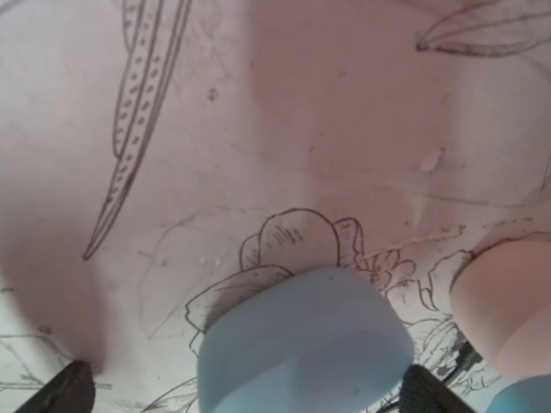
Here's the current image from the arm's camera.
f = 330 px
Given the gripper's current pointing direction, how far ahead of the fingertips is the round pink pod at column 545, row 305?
0.7 centimetres
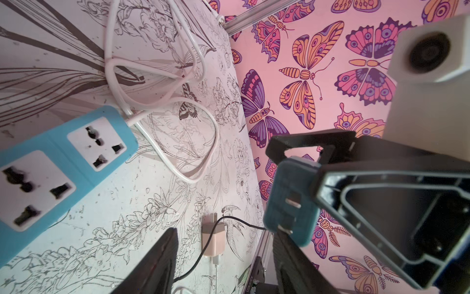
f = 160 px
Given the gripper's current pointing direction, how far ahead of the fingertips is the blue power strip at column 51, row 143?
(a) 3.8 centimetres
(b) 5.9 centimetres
(a) 3.8 centimetres
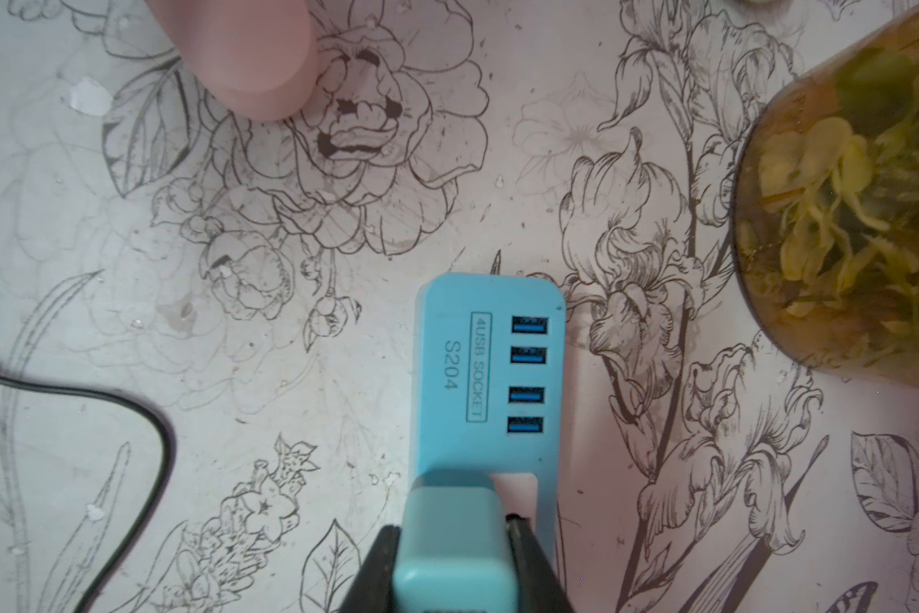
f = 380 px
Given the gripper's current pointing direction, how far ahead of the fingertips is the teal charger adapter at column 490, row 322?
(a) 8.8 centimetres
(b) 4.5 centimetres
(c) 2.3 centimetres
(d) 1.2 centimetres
(b) 4.5 centimetres
